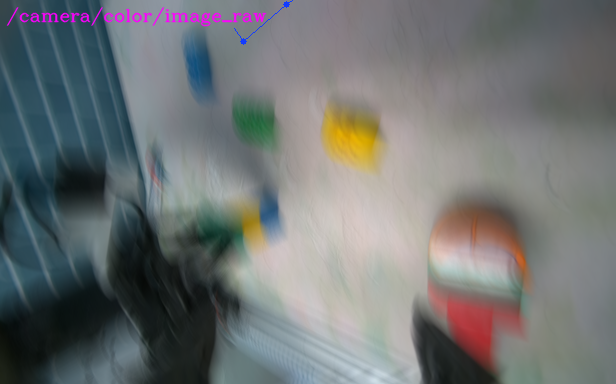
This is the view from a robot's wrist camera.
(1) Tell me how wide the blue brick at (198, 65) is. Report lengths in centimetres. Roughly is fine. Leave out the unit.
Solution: 4
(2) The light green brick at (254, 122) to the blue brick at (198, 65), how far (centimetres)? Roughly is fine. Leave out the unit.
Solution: 15
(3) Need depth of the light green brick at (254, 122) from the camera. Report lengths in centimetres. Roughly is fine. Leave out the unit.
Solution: 29
